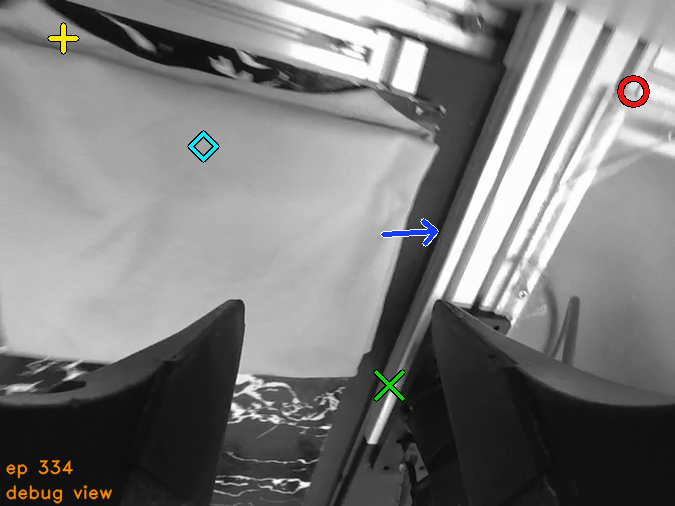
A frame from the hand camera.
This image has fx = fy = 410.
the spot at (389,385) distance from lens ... 36.4 centimeters.
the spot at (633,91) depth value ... 27.8 centimeters.
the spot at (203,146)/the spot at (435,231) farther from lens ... The spot at (435,231).
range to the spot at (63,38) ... 20.5 centimeters.
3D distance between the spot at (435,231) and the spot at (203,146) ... 17.1 centimeters.
